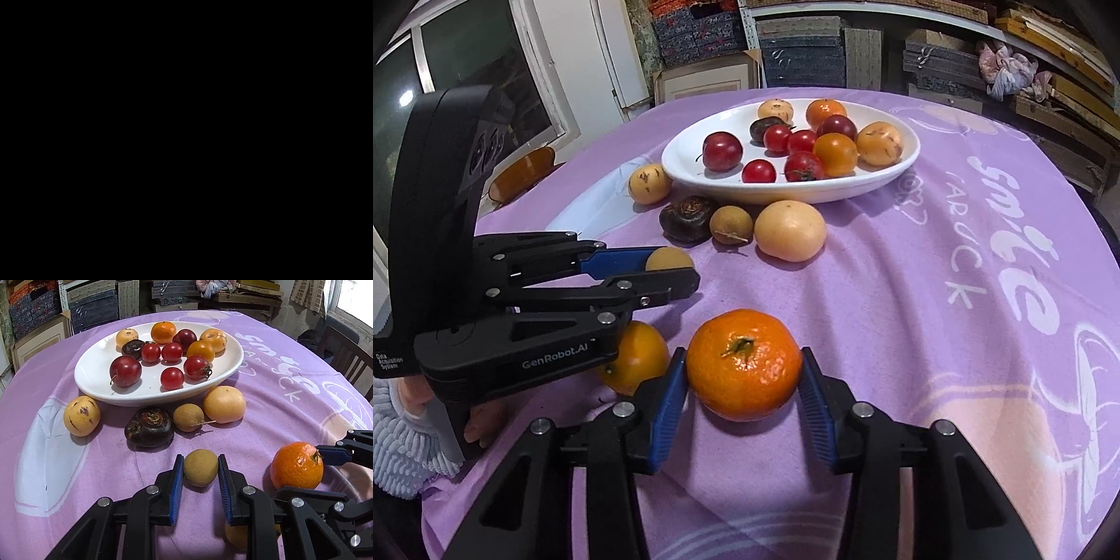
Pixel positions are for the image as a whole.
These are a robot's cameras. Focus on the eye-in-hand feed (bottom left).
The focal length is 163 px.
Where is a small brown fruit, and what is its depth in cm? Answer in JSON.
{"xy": [200, 467], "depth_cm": 10.8}
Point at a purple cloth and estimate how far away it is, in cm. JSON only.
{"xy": [266, 418], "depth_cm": 18.0}
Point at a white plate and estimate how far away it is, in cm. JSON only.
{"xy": [95, 380], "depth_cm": 18.9}
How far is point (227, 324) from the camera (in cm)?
42.1
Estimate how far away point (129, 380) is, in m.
0.17
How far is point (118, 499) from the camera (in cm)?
11.0
